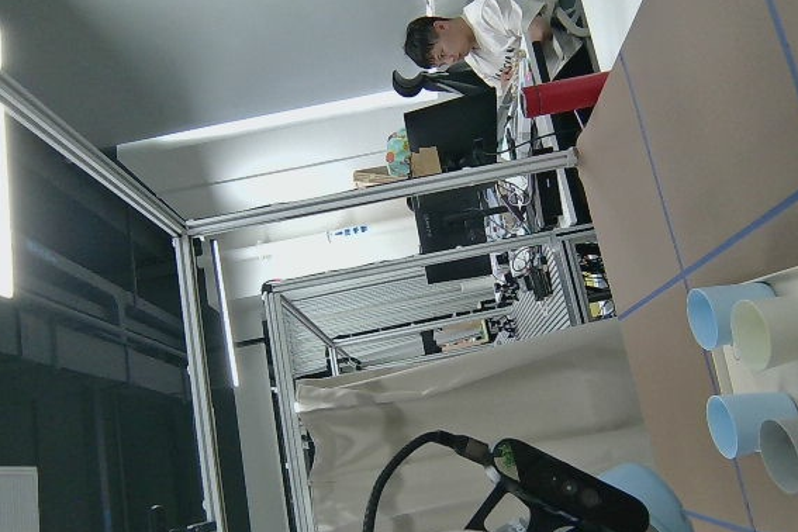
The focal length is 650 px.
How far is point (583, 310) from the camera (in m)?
2.043
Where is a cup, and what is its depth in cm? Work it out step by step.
Position in the image: (738, 415)
Endpoints: (750, 392), (755, 450)
Size in the image = √((755 - 750)² + (450 - 392)²) = 58 px
Real size ≈ 6.9 cm
Distance from the camera = focal length · real size / size in the image = 650 · 6.9 / 58 = 77.3 cm
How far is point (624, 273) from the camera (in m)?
1.316
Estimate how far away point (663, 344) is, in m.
1.173
